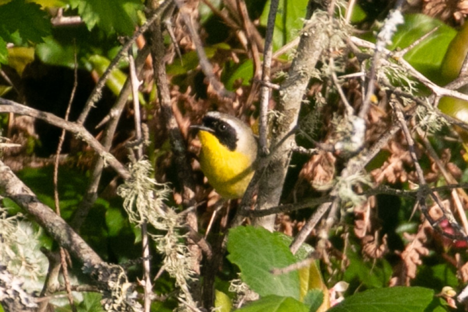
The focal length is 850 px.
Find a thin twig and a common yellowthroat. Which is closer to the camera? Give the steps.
Thin twig: pixel (107, 145), depth ~ 54.0 cm
Common yellowthroat: pixel (227, 154), depth ~ 67.0 cm
Depths: 54.0 < 67.0
Closer: thin twig
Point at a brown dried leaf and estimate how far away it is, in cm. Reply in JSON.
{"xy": [411, 256], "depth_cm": 56.7}
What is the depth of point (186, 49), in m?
0.594
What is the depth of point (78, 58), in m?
0.593
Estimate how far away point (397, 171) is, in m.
0.567
